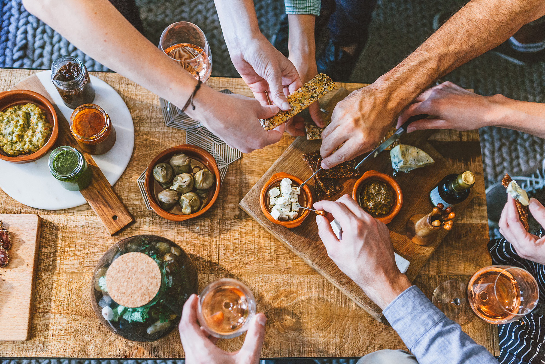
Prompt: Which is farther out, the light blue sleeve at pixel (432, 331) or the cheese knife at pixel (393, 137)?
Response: the cheese knife

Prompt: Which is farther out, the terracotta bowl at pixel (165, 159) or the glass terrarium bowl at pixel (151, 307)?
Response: the terracotta bowl

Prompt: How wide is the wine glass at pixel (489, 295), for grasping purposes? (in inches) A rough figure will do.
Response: approximately 4 in

